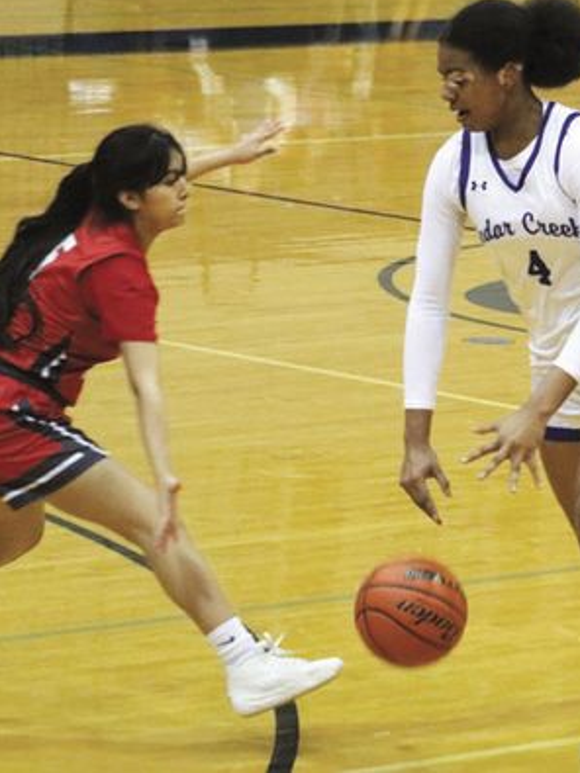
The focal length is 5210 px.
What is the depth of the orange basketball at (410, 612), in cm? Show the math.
Edges: (353, 612), (468, 612)
True size ≈ 26.8 cm
Size in pixels = 468 - 353 = 115 px
Distance = focal length × true size / size in pixels = 5210 × 26.8 / 115 = 1214.2 cm
